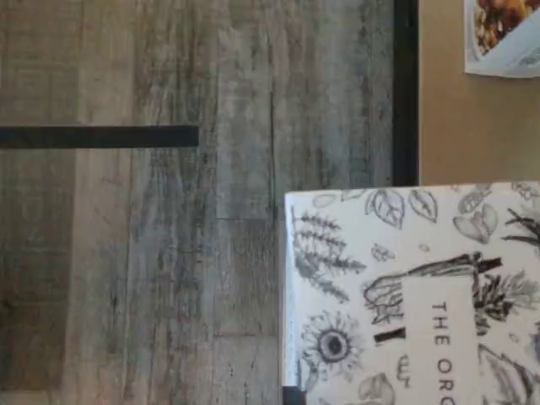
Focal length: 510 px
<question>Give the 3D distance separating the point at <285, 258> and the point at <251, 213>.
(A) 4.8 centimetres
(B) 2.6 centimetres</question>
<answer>(A) 4.8 centimetres</answer>
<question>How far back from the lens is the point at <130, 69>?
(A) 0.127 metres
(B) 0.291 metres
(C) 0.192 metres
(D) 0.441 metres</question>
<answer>(D) 0.441 metres</answer>
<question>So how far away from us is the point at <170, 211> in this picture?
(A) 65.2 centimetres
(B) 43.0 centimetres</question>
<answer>(B) 43.0 centimetres</answer>
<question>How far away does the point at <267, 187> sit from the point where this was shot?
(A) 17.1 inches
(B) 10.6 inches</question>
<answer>(A) 17.1 inches</answer>
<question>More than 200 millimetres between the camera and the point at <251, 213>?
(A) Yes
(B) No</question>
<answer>(A) Yes</answer>
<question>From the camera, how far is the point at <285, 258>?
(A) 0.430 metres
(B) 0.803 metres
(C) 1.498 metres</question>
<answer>(A) 0.430 metres</answer>
